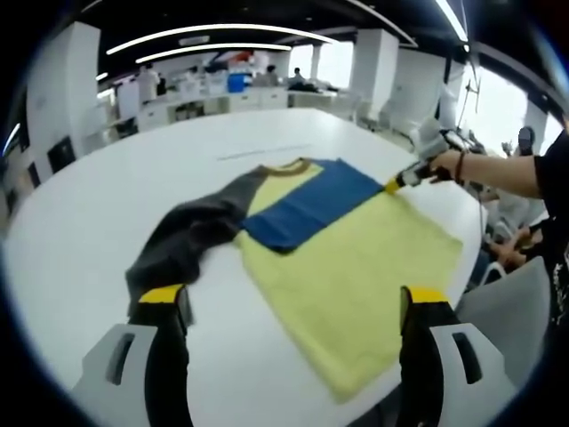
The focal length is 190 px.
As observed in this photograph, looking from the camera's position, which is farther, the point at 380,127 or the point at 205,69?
the point at 205,69

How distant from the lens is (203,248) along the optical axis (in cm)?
23.9

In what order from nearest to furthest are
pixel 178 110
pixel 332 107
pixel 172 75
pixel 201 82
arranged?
pixel 201 82 < pixel 332 107 < pixel 178 110 < pixel 172 75

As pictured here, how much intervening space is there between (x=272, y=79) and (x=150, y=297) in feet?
15.670

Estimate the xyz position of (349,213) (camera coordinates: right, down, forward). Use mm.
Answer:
(105, 9, 330)

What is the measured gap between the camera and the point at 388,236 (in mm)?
294

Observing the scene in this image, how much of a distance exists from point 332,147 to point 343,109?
88.91 inches

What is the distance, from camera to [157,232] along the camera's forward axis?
234mm

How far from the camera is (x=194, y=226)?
25.3 centimetres

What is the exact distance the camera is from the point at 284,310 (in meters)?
0.192

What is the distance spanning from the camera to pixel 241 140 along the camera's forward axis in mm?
576

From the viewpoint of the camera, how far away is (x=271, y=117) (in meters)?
0.851

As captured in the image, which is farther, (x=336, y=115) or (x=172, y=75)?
(x=172, y=75)

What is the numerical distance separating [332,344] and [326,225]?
0.184 m

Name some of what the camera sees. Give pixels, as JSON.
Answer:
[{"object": "table", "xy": [107, 223]}]

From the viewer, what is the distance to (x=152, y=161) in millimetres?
452

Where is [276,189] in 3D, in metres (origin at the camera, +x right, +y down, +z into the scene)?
(-0.028, -0.039, 0.366)

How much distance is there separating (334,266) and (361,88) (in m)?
5.078
